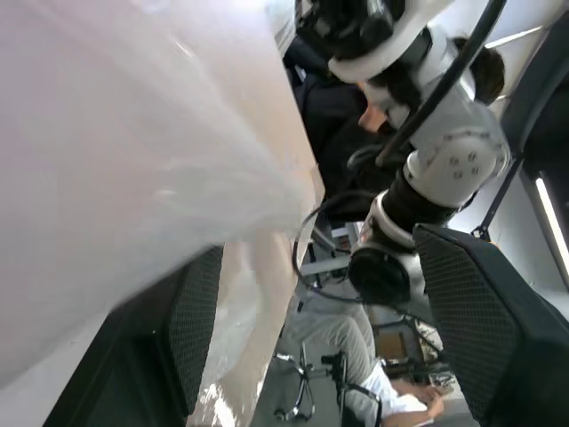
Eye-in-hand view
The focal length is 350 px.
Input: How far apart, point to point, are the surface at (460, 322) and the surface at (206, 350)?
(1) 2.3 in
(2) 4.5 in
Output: (1)
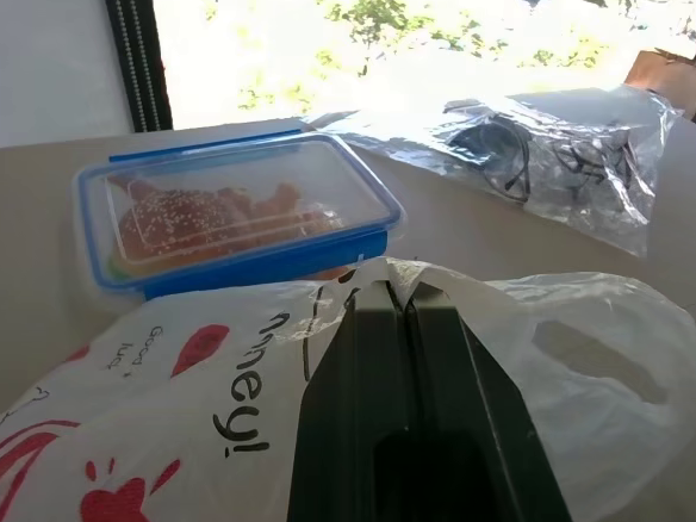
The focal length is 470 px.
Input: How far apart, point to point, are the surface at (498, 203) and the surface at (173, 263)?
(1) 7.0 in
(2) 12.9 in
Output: (2)
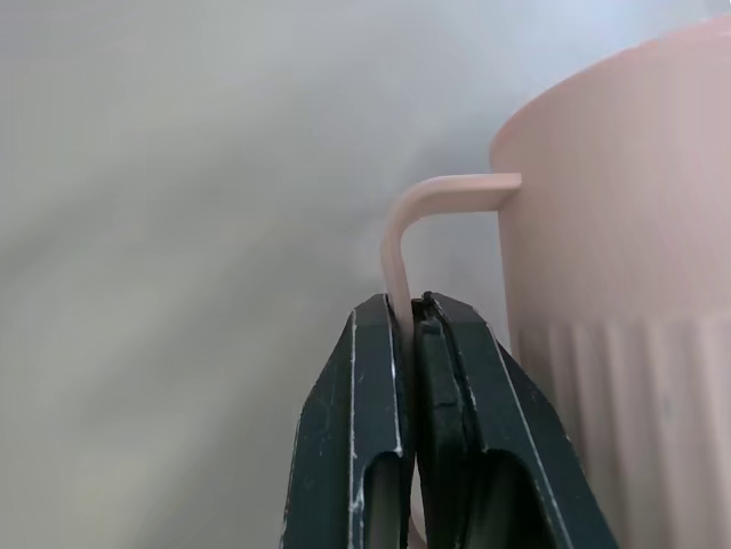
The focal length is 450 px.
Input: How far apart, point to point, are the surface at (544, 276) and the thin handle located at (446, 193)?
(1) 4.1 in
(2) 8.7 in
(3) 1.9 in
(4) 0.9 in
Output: (4)
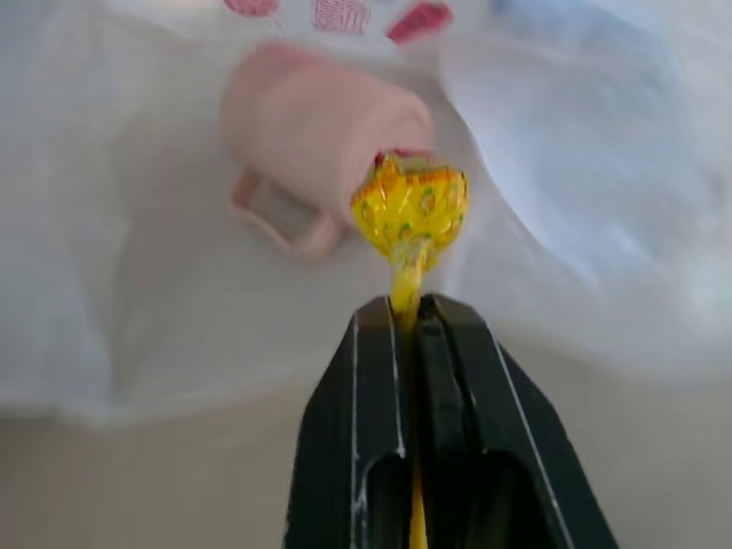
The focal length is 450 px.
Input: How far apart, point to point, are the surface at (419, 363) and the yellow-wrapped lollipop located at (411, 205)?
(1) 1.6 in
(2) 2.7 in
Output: (1)
